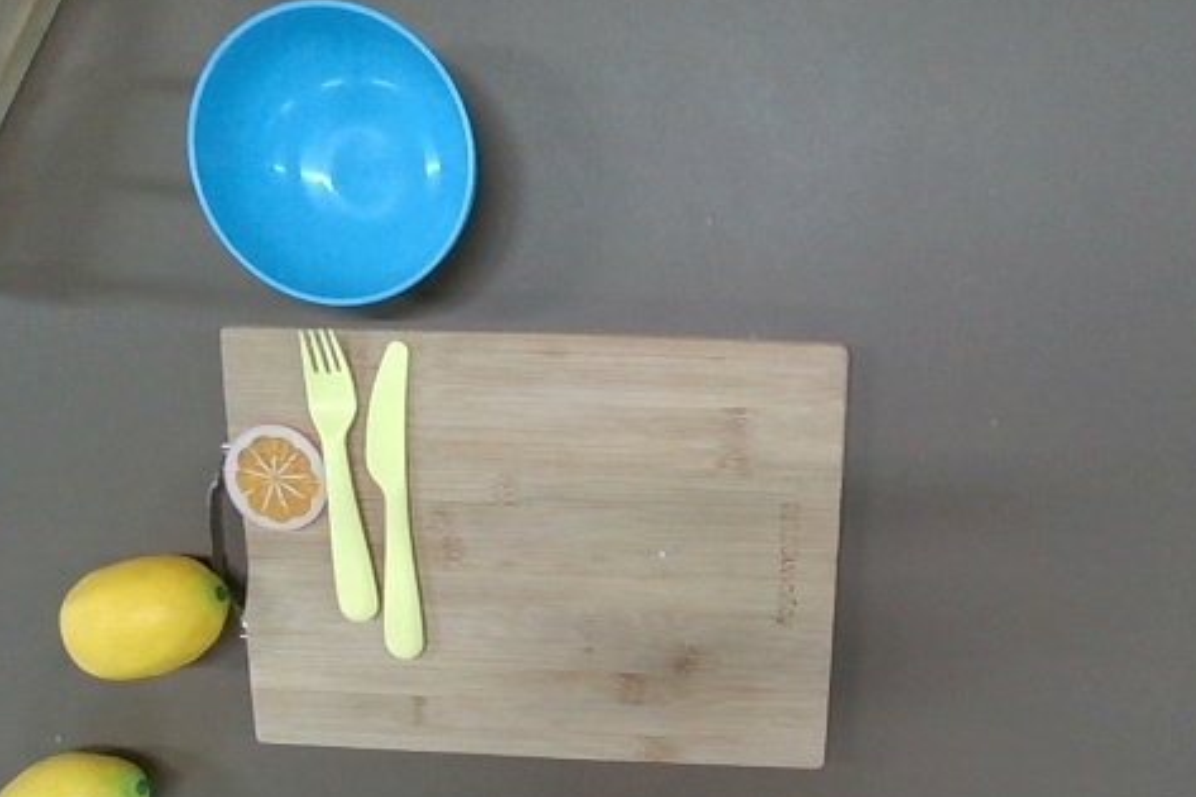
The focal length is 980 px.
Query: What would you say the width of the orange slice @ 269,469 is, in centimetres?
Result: 5.5 cm.
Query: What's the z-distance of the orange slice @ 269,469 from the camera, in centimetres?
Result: 53.0 cm.
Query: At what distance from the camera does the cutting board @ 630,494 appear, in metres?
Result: 0.531 m.
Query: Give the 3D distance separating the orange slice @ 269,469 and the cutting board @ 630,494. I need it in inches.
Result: 7.8 in.
